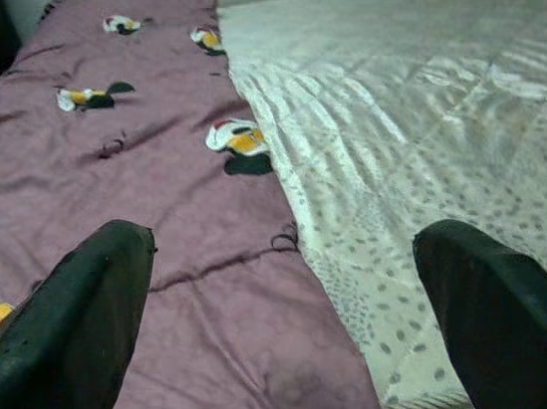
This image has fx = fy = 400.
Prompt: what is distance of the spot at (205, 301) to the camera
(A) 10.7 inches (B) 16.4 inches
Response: A

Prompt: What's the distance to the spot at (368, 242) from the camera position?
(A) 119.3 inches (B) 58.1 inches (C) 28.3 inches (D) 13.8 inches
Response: D

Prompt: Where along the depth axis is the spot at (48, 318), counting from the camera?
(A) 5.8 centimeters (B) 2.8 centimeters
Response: A

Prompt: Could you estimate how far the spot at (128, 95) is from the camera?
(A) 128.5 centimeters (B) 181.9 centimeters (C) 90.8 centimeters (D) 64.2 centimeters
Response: D

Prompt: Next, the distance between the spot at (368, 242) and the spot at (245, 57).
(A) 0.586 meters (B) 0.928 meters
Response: A

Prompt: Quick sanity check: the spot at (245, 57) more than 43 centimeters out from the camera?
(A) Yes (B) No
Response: A

